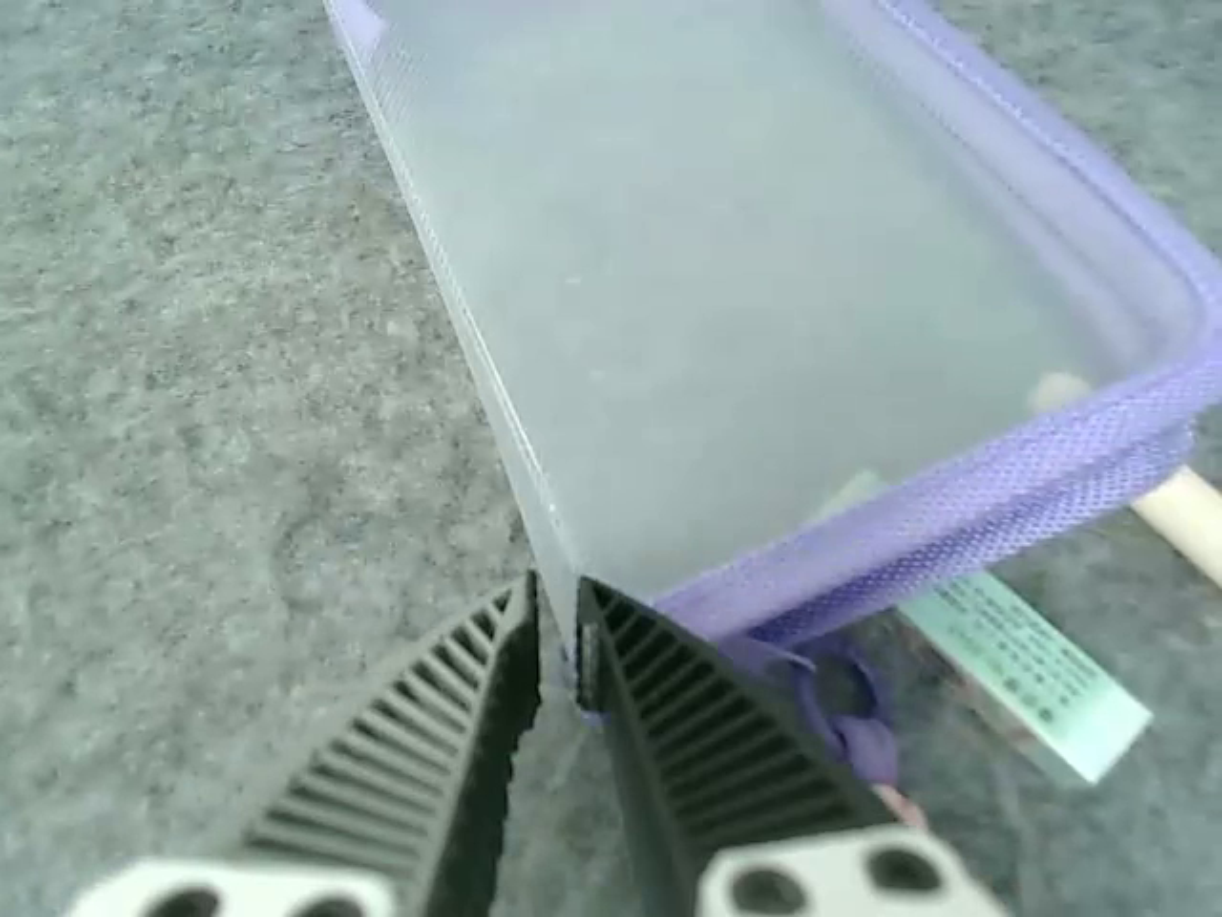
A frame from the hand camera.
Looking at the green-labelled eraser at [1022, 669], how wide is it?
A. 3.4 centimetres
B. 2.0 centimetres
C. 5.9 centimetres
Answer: B
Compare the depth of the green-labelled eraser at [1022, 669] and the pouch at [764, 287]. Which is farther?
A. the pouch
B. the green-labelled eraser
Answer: A
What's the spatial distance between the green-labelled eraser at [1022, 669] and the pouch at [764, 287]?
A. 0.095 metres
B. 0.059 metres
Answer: A
